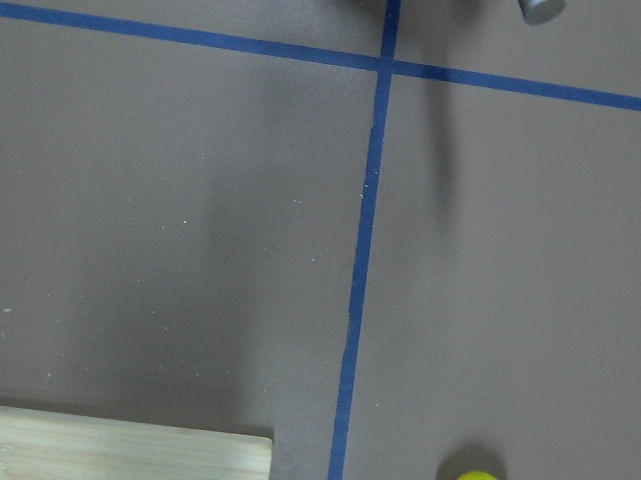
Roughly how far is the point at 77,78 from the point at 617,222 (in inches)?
15.48

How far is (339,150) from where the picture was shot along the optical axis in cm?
32.4

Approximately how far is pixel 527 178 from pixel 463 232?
6.1cm

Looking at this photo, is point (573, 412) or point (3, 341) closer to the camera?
point (3, 341)

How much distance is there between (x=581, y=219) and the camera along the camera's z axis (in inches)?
13.12

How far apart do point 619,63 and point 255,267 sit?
304 mm

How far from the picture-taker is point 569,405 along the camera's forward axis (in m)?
0.328

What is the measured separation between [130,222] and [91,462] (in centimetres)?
15.5

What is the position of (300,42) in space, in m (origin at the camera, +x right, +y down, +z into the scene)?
(-0.015, -0.138, 0.325)

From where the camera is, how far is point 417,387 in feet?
1.056

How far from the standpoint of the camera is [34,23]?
0.314 metres

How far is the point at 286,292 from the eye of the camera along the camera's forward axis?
319 millimetres

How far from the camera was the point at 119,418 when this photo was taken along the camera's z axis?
30.9cm

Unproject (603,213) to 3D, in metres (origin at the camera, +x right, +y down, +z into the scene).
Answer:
(0.204, -0.018, 0.335)

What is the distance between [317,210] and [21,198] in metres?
0.199

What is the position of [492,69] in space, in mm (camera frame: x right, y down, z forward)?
(123, -122, 333)

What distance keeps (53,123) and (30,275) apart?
104mm

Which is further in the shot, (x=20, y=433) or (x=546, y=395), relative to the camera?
(x=546, y=395)

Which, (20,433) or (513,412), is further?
(513,412)

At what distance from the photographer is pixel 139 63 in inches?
12.50

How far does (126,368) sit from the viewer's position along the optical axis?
0.311 meters
